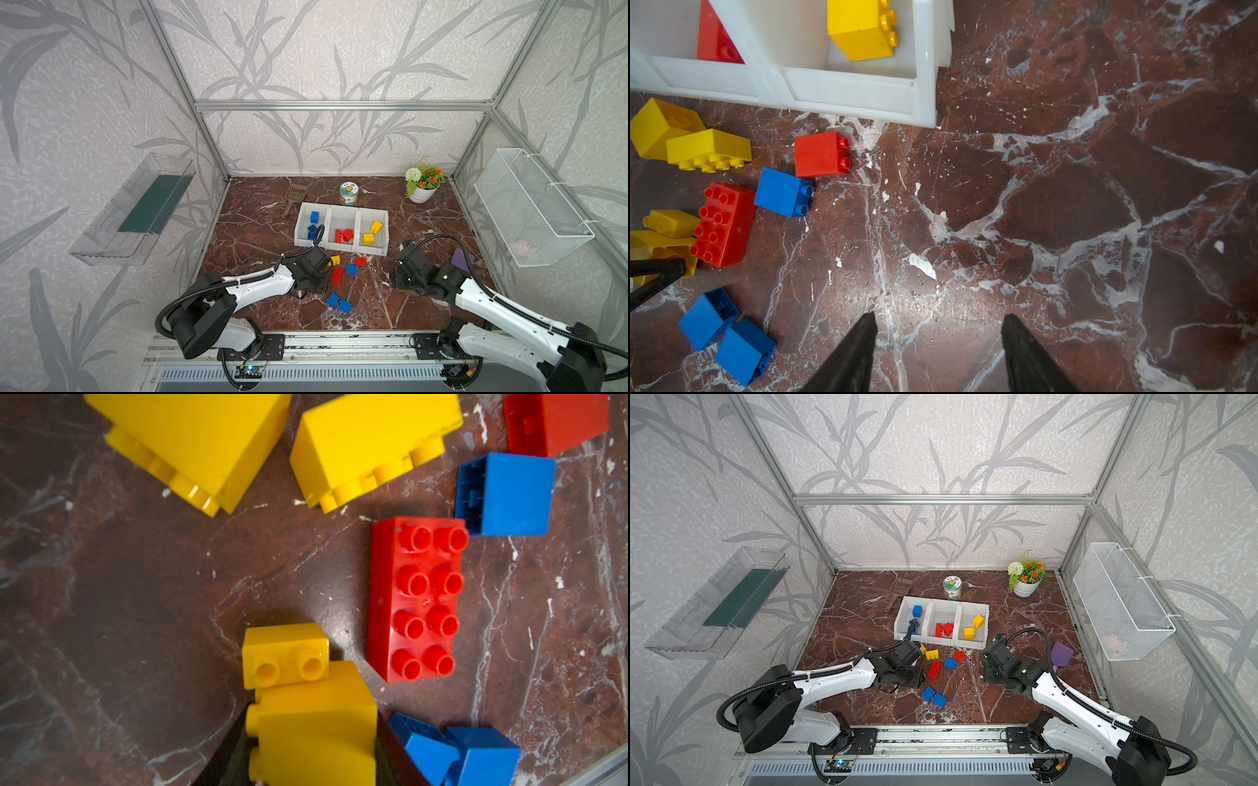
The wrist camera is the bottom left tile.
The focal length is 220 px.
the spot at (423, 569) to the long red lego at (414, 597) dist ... 13 mm
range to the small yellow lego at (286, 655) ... 79 mm
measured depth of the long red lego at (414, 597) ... 85 mm
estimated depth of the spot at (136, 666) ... 88 mm
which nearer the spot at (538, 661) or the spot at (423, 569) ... the spot at (423, 569)
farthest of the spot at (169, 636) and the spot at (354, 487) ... the spot at (169, 636)
